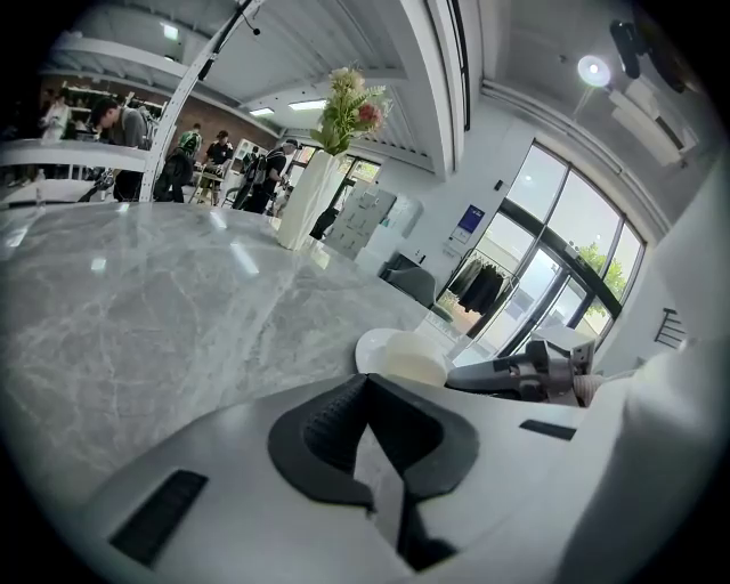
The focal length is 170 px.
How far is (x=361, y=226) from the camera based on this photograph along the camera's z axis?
3.05 m

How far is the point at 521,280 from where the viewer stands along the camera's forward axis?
2549mm

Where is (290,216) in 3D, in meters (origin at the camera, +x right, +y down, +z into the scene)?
(-0.145, -0.148, 0.308)

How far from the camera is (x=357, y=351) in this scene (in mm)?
190

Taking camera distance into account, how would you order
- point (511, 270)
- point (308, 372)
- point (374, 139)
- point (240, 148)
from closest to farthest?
1. point (308, 372)
2. point (511, 270)
3. point (374, 139)
4. point (240, 148)

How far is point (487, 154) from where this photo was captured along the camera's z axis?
2.28 meters

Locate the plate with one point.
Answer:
(389,342)

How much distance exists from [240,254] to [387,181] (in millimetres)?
3713

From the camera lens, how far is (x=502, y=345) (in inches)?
109.27

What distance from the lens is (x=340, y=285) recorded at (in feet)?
1.11

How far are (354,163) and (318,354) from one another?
4841 mm

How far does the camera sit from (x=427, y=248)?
2.97 meters

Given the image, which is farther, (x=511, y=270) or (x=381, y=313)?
(x=511, y=270)

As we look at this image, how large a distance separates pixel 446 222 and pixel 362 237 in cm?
154.5

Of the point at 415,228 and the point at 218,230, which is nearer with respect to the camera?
the point at 218,230

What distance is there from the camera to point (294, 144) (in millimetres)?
1982

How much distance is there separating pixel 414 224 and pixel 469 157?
1.70m

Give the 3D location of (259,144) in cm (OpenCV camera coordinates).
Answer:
(-321.0, -452.4, 383.3)
